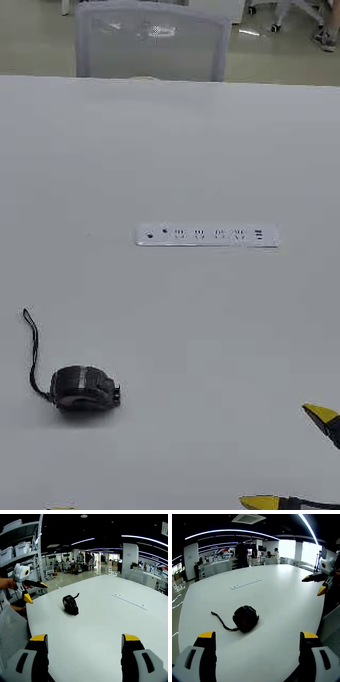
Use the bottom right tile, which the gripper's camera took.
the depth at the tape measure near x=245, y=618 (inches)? 9.1
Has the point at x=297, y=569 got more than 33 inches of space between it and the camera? Yes
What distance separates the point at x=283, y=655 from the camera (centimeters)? 17.4
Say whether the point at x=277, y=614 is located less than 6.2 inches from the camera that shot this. No
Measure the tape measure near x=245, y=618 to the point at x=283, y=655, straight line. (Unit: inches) 7.2
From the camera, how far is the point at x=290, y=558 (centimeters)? 500.8
